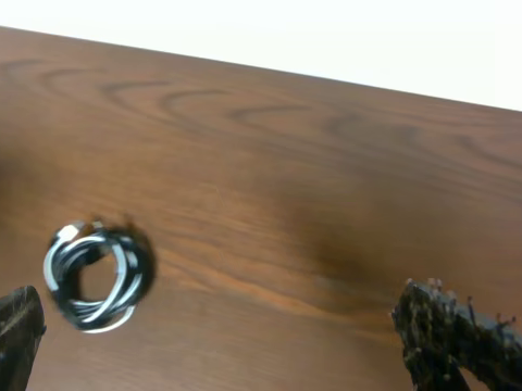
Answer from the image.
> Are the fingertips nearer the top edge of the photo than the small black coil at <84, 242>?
no
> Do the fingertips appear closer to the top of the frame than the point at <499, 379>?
yes
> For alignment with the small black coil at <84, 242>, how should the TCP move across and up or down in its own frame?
14.1 centimeters left, 13.6 centimeters down
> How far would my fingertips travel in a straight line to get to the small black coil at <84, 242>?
32.0 centimeters
